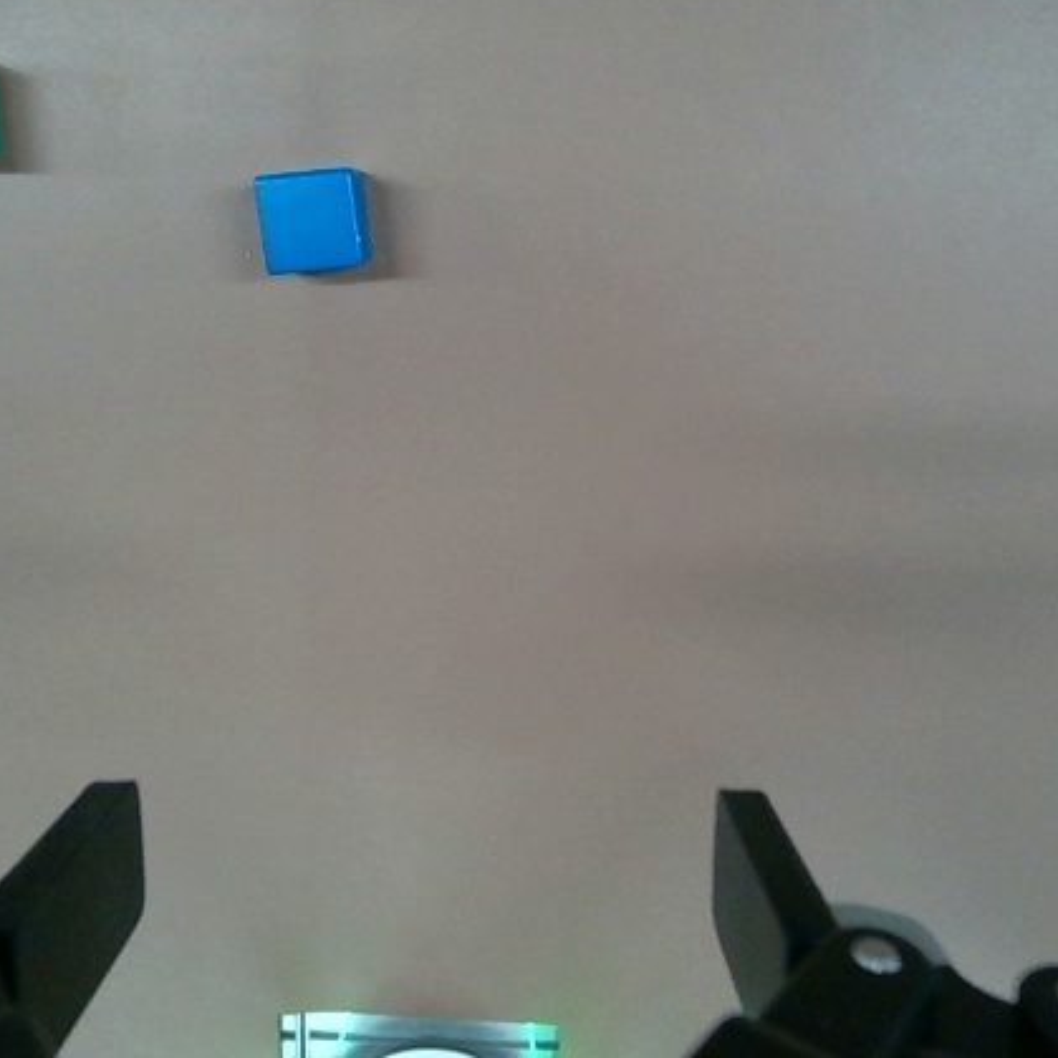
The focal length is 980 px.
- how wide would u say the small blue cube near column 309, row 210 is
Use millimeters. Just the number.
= 53
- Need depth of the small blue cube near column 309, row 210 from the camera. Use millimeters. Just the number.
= 492
